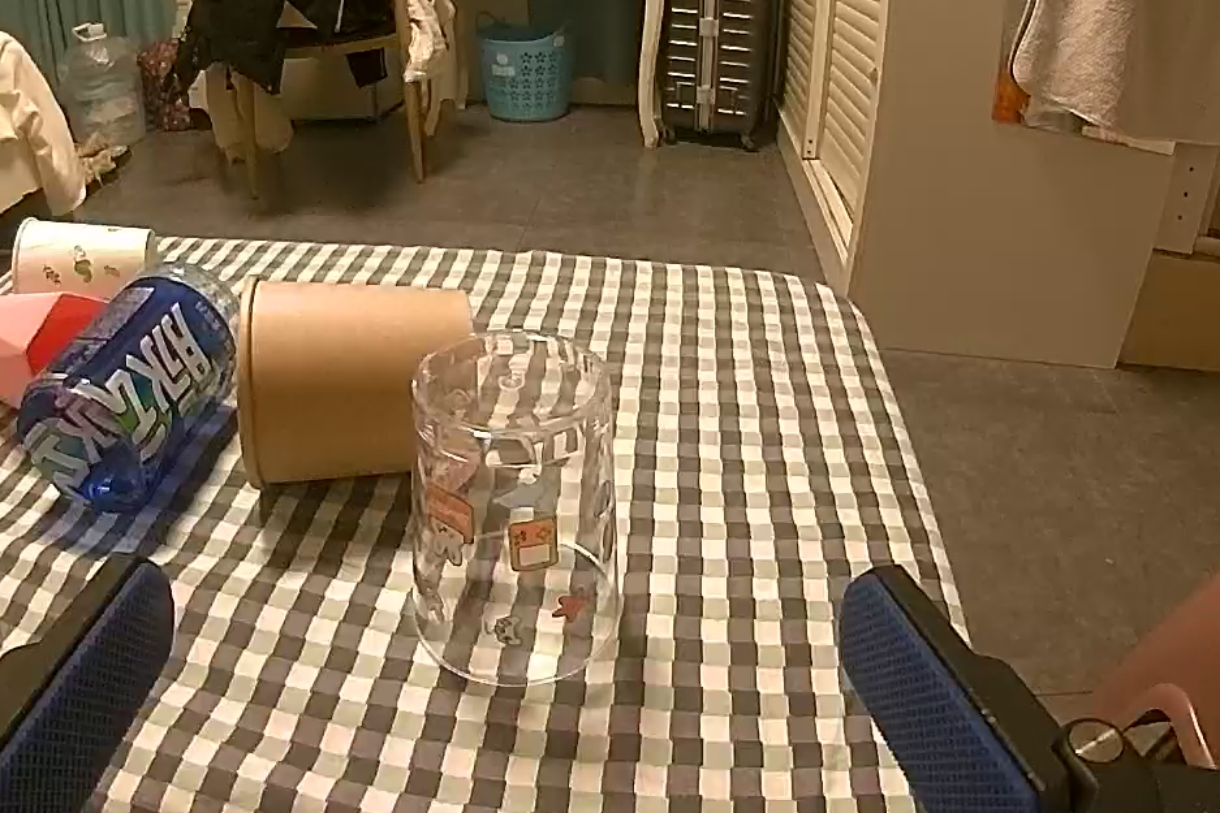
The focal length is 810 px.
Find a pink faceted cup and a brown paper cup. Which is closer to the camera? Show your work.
Pink faceted cup: at (24, 338), depth ≈ 32.2 cm
Brown paper cup: at (343, 377), depth ≈ 28.1 cm
Compare the depths: 28.1 < 32.2
Closer to the camera: brown paper cup
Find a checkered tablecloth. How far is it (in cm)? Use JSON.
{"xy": [486, 787], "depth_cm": 20.4}
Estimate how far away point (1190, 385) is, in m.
1.197
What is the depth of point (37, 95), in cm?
145.1
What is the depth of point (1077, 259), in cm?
118.2
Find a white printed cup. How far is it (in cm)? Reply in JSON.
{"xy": [82, 254], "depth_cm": 41.1}
